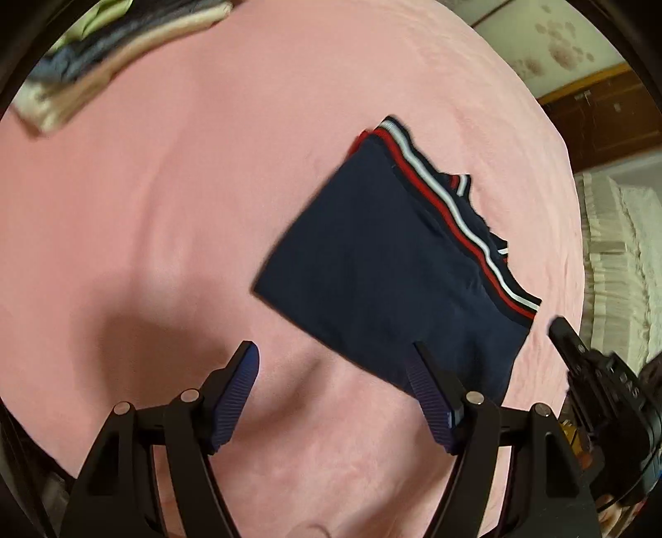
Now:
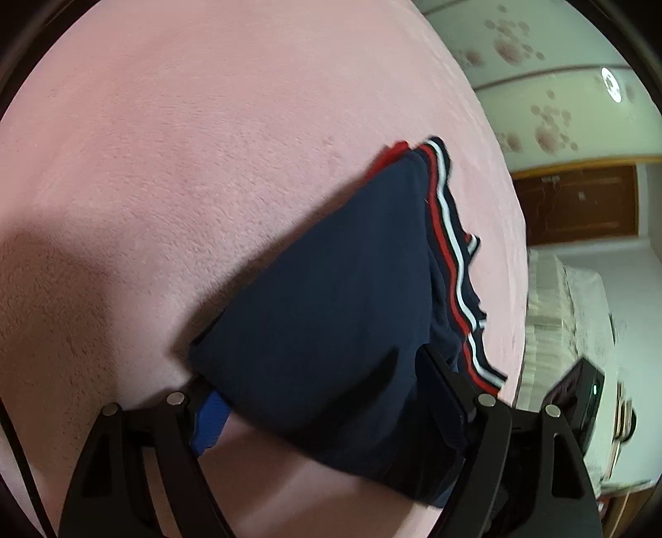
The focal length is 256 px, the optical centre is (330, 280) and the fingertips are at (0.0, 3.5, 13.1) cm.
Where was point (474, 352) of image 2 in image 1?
[500, 277]
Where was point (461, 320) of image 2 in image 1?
[472, 247]
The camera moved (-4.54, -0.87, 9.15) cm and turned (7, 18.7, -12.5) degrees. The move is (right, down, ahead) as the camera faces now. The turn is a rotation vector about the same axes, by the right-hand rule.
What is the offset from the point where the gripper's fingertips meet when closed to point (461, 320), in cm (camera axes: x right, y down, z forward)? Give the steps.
Match in image 1: (472, 247)
Lens distortion: large, but it mostly cancels out here
With the camera's turn undone = (472, 247) rotated by (-7, -18.7, 12.5) degrees = (377, 300)
Parallax in x = 377 - 461 = -84 px
Pixels from centre = 377 - 330 = 47 px
Depth = (focal length × move right - pixels from centre × move ahead) / parallax = (256 × (-4.54) - 47 × 9.15) / (-84) = (-1162.24 - 430.05) / (-84) = -1592.29 / (-84) = 19.0 cm
Right of the camera ≈ 10.9 cm
Down from the camera ≈ 3.3 cm
Offset = (right, down, depth) - fingertips = (10.9, 3.3, 19.0) - (0.0, 3.5, 13.1) = (10.9, -0.2, 5.9) cm
Between the fingers? no
